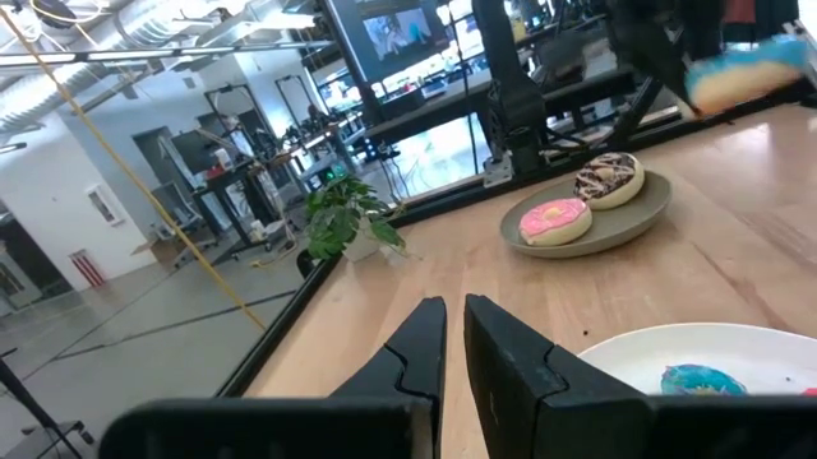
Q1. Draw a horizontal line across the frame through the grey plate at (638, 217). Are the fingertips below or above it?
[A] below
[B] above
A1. [A] below

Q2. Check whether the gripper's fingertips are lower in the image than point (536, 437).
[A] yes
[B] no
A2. [B] no

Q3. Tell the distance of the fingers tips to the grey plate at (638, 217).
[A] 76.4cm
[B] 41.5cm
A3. [B] 41.5cm

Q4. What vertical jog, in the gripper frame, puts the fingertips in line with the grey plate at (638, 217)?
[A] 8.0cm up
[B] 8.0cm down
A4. [B] 8.0cm down

